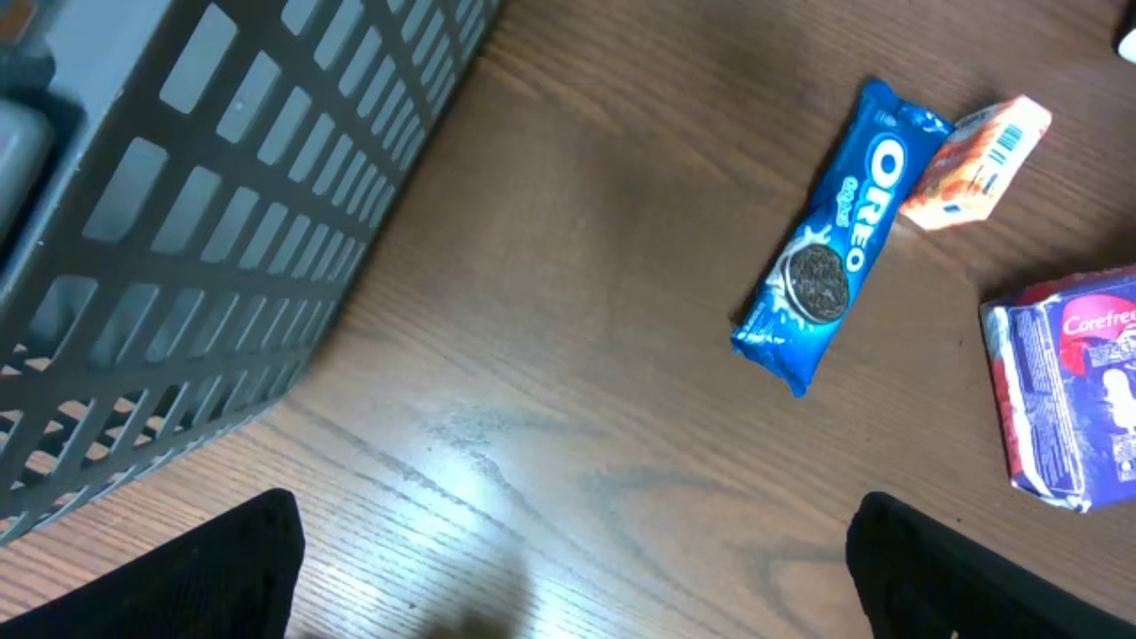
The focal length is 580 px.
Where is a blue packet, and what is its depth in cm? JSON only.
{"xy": [897, 134], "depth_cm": 35.4}
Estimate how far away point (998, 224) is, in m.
0.38
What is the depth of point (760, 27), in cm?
38.0
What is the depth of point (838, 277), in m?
0.34
